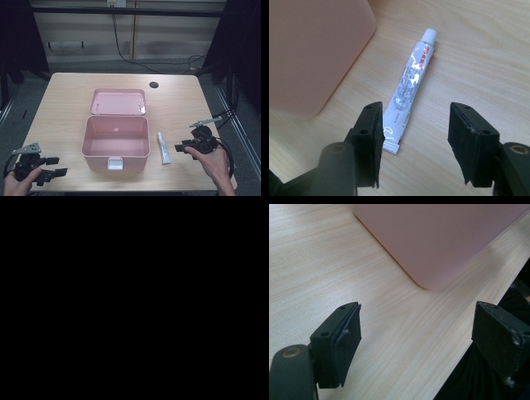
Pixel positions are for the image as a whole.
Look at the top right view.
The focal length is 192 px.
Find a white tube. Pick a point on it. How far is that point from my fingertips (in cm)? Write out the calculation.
Where the fingertips would meet: at (414, 116), depth ≈ 11.2 cm
White tube: at (408, 87), depth ≈ 18.6 cm
Ahead = object depth − fingertip depth = 18.6 − 11.2 = 7.4 cm
Right of the fingertips ≈ 0.0 cm
Down from the fingertips ≈ -2.4 cm
Total distance = √(ahead² + right² + down²) = √(7.4² + 0.0² + (-2.4)²) = 7.8 cm
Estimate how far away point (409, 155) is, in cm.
18.4
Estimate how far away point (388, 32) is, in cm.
22.6
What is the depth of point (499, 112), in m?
0.175
